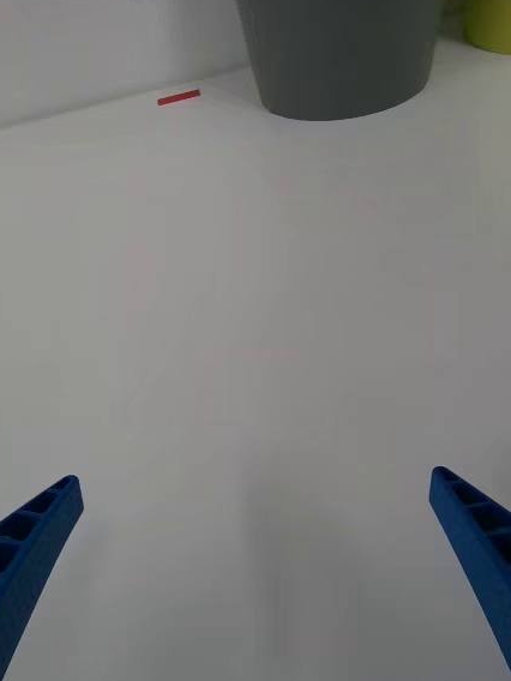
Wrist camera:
distance camera to pixel (454, 282) (cm):
25
less depth (pixel (187, 547) vs pixel (19, 496)):
pixel (187, 547)
pixel (270, 597) observed depth (cm):
16
line length pixel (270, 597) to pixel (386, 625) (cm):
4
distance pixel (187, 547) to pixel (396, 618) (cm):
8
farther object (pixel (264, 484) | pixel (396, 618)):
pixel (264, 484)
